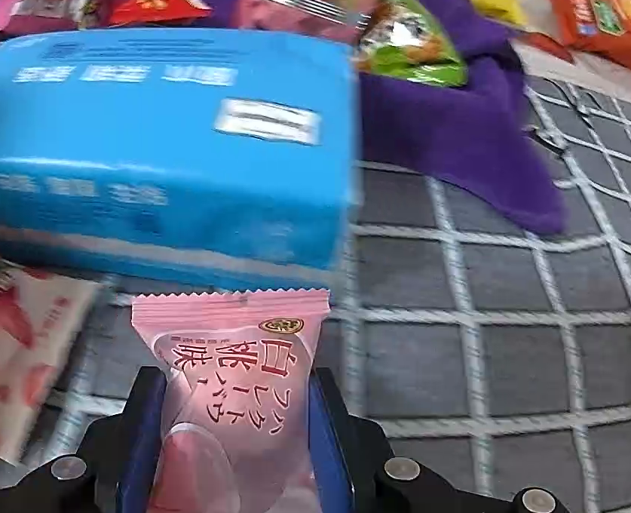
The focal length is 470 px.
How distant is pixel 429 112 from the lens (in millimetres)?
189

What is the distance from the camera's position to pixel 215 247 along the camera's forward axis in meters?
0.133

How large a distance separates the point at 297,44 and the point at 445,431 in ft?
0.454

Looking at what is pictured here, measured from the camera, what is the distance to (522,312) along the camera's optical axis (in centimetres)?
16.4

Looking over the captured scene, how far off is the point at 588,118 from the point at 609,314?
0.510 feet

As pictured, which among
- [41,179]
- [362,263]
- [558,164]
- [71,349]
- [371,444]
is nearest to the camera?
[371,444]

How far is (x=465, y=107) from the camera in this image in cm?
18.7

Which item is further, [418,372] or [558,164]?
[558,164]

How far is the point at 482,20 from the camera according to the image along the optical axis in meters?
0.249

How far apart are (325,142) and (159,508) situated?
0.333 ft

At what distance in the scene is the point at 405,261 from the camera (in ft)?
0.570

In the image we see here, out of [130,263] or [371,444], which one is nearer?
[371,444]

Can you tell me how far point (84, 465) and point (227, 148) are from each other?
0.084m

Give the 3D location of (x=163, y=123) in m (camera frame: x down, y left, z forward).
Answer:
(-0.037, 0.041, 0.121)

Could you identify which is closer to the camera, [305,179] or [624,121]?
[305,179]

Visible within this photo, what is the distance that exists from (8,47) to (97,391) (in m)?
0.145

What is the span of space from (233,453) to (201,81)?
10.5cm

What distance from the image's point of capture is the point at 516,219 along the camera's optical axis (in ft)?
0.632

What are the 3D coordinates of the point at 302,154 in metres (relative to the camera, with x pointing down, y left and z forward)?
(-0.027, 0.003, 0.120)

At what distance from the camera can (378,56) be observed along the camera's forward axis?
0.216 metres

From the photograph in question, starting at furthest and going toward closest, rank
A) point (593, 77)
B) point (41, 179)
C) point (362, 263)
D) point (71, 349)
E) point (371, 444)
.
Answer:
point (593, 77) > point (362, 263) > point (71, 349) > point (41, 179) > point (371, 444)

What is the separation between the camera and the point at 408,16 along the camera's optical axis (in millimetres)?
208

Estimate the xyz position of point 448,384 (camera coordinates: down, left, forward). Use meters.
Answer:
(0.041, -0.044, 0.144)
